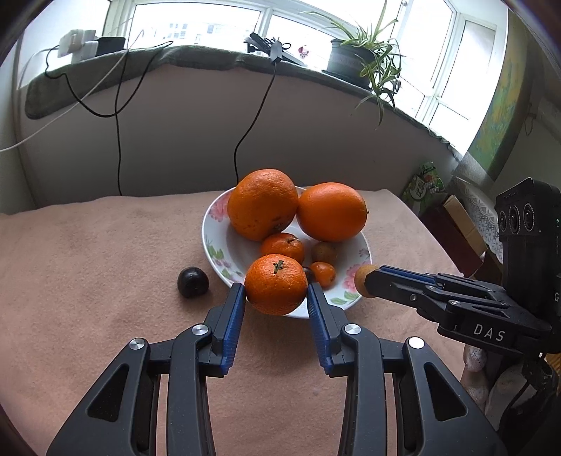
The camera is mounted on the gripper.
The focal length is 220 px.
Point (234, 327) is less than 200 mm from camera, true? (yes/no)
Yes

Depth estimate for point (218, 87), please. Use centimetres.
Approximately 29.3 cm

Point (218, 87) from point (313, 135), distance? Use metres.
Approximately 0.230 m

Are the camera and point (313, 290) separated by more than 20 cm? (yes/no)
No

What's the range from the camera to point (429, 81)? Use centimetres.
Approximately 118.7 cm

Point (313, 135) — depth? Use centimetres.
Approximately 43.5 cm

